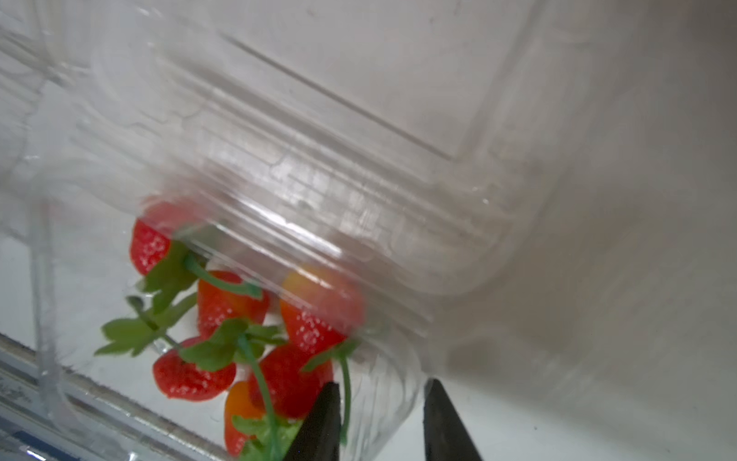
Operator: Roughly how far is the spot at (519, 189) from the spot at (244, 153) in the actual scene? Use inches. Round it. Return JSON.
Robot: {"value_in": 3}
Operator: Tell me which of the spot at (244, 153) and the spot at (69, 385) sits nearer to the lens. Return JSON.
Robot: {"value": "spot at (244, 153)"}
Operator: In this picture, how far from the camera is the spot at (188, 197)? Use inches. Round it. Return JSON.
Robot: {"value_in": 4}
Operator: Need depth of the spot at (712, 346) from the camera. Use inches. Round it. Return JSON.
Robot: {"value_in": 3}
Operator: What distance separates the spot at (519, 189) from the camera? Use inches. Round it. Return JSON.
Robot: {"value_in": 3}
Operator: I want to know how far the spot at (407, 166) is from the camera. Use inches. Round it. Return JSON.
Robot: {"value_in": 3}
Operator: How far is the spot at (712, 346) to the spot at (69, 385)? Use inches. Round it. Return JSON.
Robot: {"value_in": 10}
